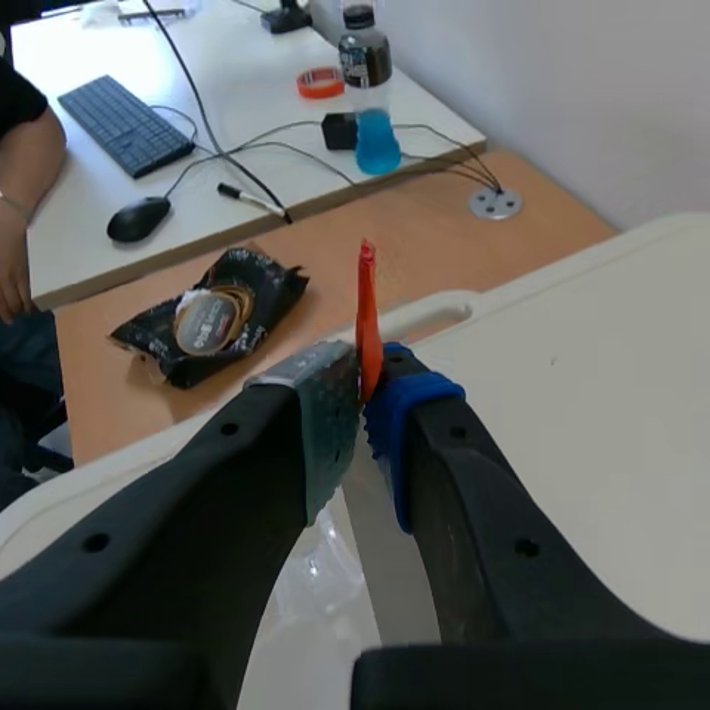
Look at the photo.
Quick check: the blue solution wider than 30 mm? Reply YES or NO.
YES

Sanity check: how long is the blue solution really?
About 92 mm

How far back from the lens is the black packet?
About 688 mm

